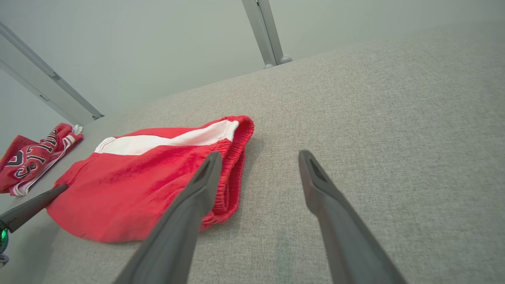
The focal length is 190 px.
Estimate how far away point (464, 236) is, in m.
0.112
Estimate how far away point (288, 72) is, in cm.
32.1
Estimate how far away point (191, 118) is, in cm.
31.6
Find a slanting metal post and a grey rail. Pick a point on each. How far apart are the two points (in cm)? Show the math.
Slanting metal post: pixel (264, 31), depth ≈ 57.9 cm
Grey rail: pixel (56, 77), depth ≈ 85.5 cm
Difference in the image plane ≈ 94.0 cm
Depth difference = 85.5 − 57.9 = 27.6 cm
Distance = √(difference in the image plane² + depth difference²) = √(94.0² + 27.6²) = 98.0 cm
